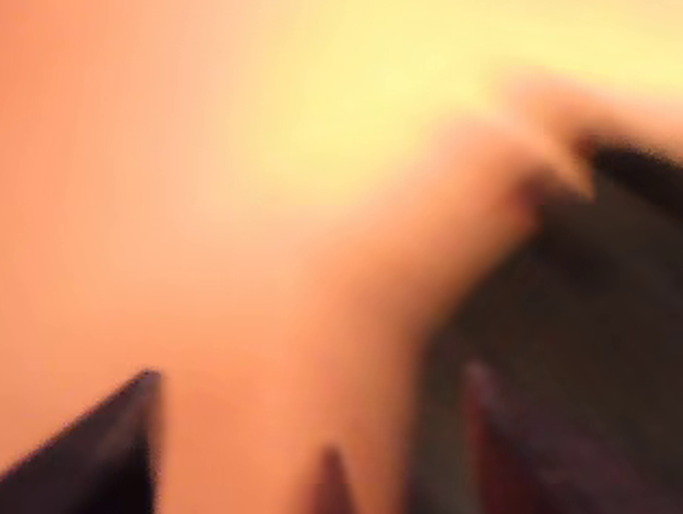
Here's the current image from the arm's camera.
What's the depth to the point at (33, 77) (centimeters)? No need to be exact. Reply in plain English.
I'd say 25 cm.
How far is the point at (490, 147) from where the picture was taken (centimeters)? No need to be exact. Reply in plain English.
It's about 23 cm away.
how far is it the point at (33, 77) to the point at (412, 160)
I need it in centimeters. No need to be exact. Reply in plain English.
I'd say 10 cm.
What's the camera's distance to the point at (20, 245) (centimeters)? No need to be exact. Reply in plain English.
I'd estimate 24 cm.
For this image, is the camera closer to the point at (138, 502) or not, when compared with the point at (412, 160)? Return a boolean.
True
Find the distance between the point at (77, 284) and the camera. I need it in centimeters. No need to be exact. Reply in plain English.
Looks like 24 cm.
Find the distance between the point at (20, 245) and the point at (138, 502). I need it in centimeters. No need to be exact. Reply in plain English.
Close to 14 cm.
